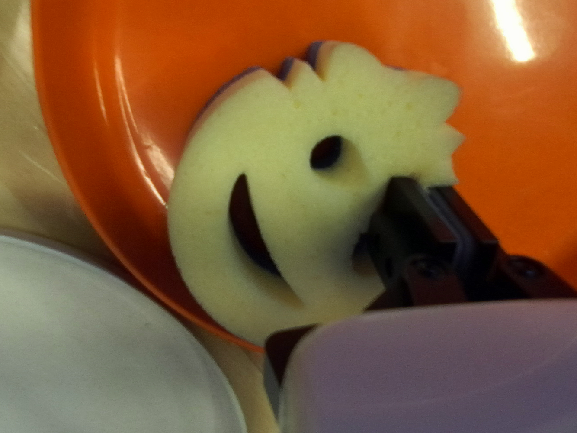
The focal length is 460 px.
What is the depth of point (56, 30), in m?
0.15
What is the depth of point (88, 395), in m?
0.23
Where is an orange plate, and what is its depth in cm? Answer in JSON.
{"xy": [146, 36], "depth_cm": 16.4}
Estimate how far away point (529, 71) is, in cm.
17.2
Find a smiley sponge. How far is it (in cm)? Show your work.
Position in the image: (305, 138)
Opposite edges: (213, 317), (384, 65)
Apparent span = sqrt((384 - 213)^2 + (317 - 65)^2) = 305 px
True span ≈ 10.2 cm
Distance from the camera = focal length * true span / apparent span = 460 * 10.2 / 305 = 15.4 cm
